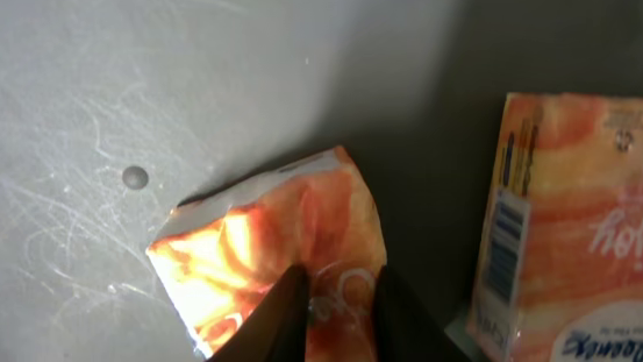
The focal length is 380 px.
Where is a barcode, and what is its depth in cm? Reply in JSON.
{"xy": [509, 214], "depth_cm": 9.9}
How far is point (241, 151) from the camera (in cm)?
10.5
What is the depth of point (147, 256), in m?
0.108
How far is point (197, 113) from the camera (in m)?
0.102
